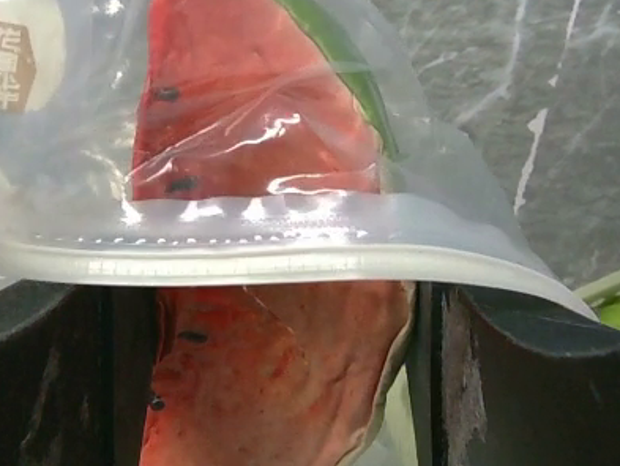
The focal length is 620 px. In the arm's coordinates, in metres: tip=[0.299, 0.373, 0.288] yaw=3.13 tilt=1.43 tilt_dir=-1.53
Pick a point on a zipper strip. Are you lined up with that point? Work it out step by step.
Zipper strip: pixel (267, 253)
Going straight down, the gripper lands at: (297, 215)
Error right in the image: about 0.007 m, after correcting for the viewing angle (in raw pixels, the point is left of the landing spot)
Error up in the image: about -0.023 m
Image right, in the arm's axes = (cos(yaw), sin(yaw)) = (cos(3.13), sin(3.13)) = (-1.000, 0.012)
Image up, in the arm's axes = (-sin(yaw), cos(yaw)) = (-0.012, -1.000)
Move = error right * image right + error up * image up = 0.007 * (-1.000, 0.012) + (-0.023) * (-0.012, -1.000) = (-0.007, 0.023) m
Goal = tip + move = (0.299, 0.373) + (-0.007, 0.023) = (0.292, 0.396) m
Length of the move = sqrt((-0.007)^2 + 0.023^2) = 0.024 m
Lined up (within 0.02 m)? 0.024 >= 0.02, so no
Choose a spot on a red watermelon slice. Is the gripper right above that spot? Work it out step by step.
Red watermelon slice: pixel (267, 403)
Going straight down, the gripper lands at: (297, 215)
Error right in the image: about -0.007 m
Error up in the image: about -0.041 m
Image right, in the arm's axes = (cos(yaw), sin(yaw)) = (cos(3.13), sin(3.13)) = (-1.000, 0.012)
Image up, in the arm's axes = (-sin(yaw), cos(yaw)) = (-0.012, -1.000)
Move = error right * image right + error up * image up = -0.007 * (-1.000, 0.012) + (-0.041) * (-0.012, -1.000) = (0.007, 0.041) m
Goal = tip + move = (0.299, 0.373) + (0.007, 0.041) = (0.306, 0.414) m
Length of the move = sqrt(0.007^2 + 0.041^2) = 0.042 m
Lined up (within 0.02 m)? 0.042 >= 0.02, so no
